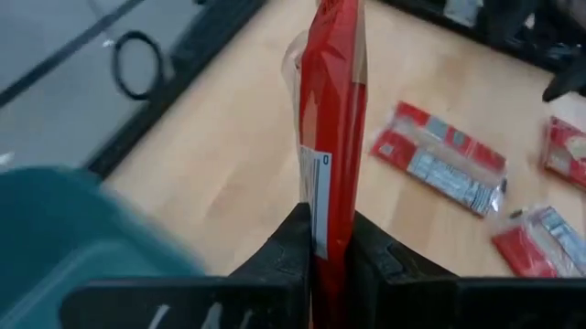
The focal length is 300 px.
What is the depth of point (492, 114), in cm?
43.8
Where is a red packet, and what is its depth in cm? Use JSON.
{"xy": [422, 145], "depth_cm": 37.5}
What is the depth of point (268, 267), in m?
0.061
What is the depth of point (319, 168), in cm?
7.7
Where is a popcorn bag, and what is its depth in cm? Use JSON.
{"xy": [324, 69], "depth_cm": 7.4}
